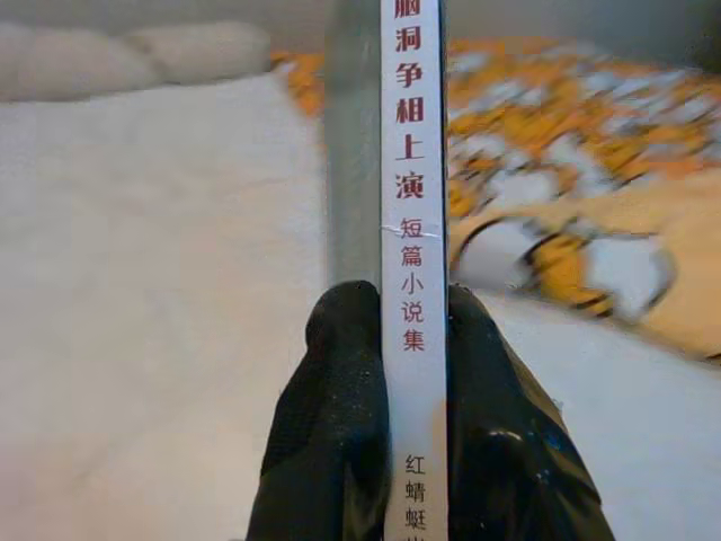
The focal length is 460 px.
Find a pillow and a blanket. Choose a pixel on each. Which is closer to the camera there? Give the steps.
Pillow: pixel (194, 53), depth ≈ 96.0 cm
Blanket: pixel (584, 152), depth ≈ 66.8 cm
Compare the depths: 66.8 < 96.0
Answer: blanket
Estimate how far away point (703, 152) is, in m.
0.677
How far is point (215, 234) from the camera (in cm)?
53.7
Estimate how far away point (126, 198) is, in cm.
60.2
